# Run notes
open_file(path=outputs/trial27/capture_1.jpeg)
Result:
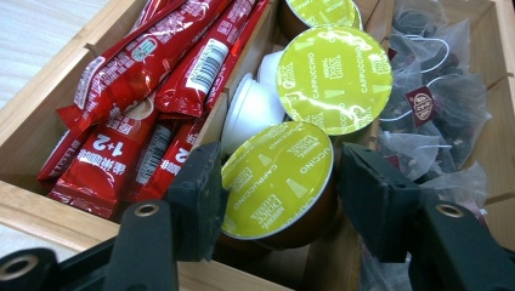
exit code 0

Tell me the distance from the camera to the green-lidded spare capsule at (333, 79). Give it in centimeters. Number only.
12

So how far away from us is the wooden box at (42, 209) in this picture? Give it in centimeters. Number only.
9

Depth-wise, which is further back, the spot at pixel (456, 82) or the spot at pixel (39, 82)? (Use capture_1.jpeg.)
spot at pixel (456, 82)

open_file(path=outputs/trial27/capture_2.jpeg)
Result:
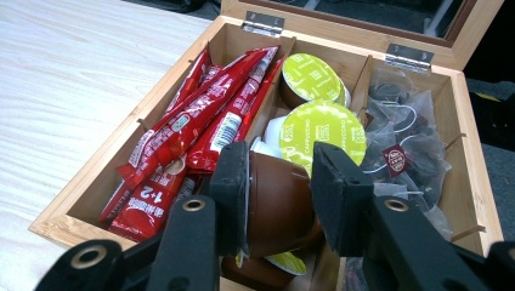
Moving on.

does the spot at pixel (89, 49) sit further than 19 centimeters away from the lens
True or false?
True

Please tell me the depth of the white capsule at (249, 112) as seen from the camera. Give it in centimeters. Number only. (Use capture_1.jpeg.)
14

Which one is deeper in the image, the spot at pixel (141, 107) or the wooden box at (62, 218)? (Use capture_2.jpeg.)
spot at pixel (141, 107)

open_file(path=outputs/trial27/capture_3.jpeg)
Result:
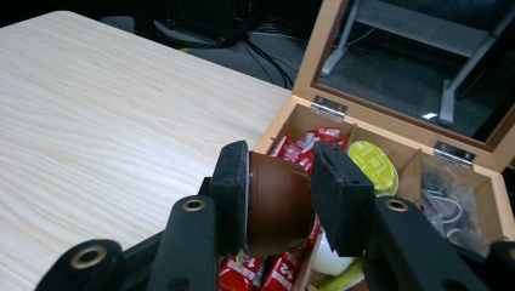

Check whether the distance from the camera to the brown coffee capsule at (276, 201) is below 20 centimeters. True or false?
True

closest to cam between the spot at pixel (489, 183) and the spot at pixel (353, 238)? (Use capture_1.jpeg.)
spot at pixel (353, 238)

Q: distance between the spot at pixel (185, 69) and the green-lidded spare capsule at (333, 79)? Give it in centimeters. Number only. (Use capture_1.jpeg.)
7

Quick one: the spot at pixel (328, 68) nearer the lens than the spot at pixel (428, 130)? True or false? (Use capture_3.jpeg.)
False

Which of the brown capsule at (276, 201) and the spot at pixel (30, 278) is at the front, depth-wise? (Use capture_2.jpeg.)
brown capsule at (276, 201)

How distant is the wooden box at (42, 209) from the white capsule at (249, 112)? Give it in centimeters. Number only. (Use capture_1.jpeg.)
9

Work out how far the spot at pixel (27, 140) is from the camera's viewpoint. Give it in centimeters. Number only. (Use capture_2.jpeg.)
25

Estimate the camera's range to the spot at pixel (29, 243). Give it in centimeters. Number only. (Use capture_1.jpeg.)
15

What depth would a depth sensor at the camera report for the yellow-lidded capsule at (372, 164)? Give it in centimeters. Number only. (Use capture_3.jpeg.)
26

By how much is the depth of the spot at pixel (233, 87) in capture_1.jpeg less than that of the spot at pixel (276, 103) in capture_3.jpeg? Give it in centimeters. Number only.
29

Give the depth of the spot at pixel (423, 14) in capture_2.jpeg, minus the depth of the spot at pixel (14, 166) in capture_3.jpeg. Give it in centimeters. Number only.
148

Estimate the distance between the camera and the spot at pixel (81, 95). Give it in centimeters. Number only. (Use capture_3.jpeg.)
38

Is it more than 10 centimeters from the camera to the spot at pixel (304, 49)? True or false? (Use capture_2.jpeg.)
True

